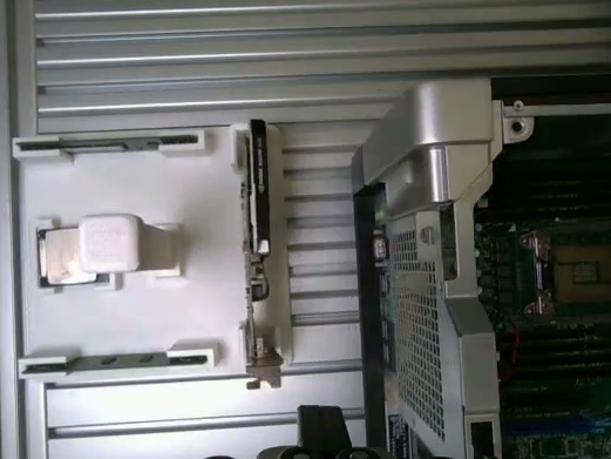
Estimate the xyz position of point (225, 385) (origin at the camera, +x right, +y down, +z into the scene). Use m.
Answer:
(-0.064, 0.125, 0.362)

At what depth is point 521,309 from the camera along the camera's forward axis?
370 millimetres

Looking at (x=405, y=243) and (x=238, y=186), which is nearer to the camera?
(x=405, y=243)

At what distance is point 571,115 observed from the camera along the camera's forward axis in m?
0.225

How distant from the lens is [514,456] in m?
0.361

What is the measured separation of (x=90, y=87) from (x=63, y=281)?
16.0 cm

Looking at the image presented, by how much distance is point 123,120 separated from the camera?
37.5cm

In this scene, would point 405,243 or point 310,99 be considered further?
point 310,99

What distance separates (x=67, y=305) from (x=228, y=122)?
0.195 metres

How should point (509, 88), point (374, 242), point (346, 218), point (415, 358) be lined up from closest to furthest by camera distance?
point (509, 88) < point (415, 358) < point (374, 242) < point (346, 218)

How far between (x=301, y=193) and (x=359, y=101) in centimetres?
9.0

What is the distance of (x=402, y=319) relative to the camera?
30.3cm

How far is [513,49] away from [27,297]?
45.0 centimetres

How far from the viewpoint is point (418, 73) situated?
0.394 metres

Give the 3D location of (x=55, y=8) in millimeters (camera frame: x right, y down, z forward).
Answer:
(-208, -184, 379)

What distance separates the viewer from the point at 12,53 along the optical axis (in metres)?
0.373

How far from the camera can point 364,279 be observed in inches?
14.28

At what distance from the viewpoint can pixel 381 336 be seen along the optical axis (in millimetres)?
355

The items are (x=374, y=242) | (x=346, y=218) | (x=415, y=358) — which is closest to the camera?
(x=415, y=358)

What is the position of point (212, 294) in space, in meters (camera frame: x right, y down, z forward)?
(-0.073, 0.051, 0.361)

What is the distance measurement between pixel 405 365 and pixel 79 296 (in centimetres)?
25.2

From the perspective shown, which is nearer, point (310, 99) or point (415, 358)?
point (415, 358)

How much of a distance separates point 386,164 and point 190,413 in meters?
0.247
